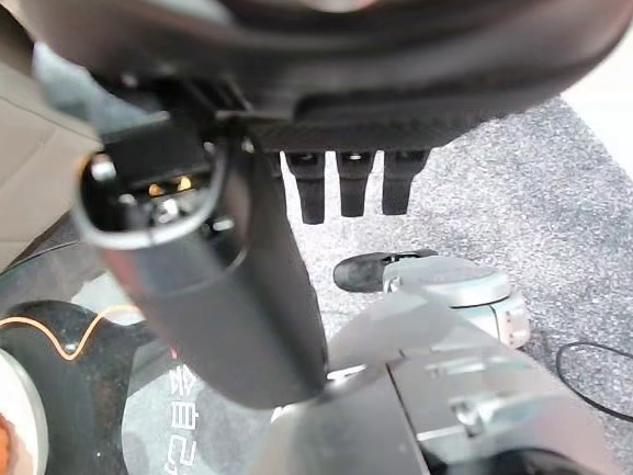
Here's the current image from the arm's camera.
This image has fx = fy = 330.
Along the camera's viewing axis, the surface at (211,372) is 67 millimeters out.
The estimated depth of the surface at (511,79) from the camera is 50 millimeters.
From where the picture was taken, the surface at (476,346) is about 98 millimeters away.
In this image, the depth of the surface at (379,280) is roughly 565 millimeters.
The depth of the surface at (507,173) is 529 millimeters.
